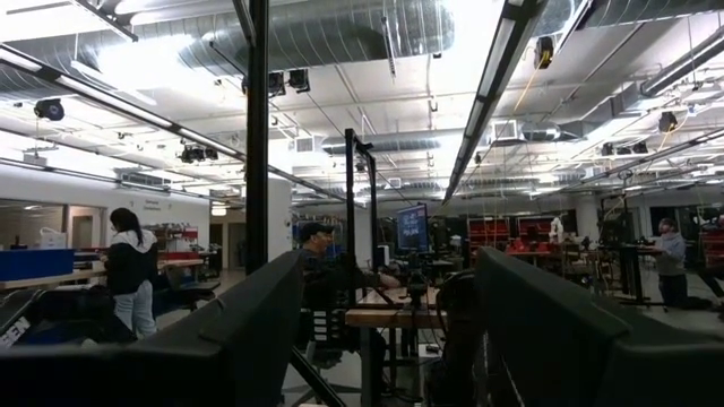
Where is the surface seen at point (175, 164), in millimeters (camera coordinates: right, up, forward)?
(-2699, 528, 5343)

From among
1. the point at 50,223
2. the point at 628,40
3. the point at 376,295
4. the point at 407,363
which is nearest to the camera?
the point at 376,295

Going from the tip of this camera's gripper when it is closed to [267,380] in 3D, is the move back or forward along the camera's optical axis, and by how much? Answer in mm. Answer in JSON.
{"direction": "back", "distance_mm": 34}

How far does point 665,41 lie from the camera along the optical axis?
327.0 centimetres

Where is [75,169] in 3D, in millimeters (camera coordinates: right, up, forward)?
(-3973, 439, 5059)

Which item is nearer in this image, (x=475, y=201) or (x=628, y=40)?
(x=628, y=40)

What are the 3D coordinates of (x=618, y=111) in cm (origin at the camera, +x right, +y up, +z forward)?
(304.5, 105.3, 428.4)

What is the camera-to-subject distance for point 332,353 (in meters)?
2.06

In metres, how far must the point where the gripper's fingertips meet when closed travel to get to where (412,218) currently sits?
3.27

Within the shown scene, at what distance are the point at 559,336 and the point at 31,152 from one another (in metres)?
6.46

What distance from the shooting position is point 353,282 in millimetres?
2128

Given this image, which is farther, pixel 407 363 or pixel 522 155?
pixel 522 155

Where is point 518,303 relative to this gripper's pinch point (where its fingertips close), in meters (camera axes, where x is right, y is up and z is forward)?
(0.026, -0.005, -0.026)

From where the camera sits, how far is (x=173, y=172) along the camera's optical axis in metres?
5.38

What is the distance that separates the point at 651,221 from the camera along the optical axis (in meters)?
5.13

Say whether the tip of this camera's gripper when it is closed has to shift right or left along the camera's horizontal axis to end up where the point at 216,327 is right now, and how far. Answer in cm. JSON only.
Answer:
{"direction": "left", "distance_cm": 3.5}

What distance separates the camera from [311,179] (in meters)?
5.46

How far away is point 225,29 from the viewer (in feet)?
8.05

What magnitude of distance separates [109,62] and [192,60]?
67.6cm

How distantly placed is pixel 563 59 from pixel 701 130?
2986 millimetres

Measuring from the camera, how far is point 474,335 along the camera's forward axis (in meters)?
0.54

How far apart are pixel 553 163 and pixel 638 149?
1.14 metres

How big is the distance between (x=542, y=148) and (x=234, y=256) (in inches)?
186.69

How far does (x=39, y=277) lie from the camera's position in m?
2.61

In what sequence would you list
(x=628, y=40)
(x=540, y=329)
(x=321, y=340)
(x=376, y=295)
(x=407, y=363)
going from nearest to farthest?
(x=540, y=329), (x=321, y=340), (x=376, y=295), (x=407, y=363), (x=628, y=40)

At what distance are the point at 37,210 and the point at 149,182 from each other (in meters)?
1.41

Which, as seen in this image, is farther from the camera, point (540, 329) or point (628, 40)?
point (628, 40)
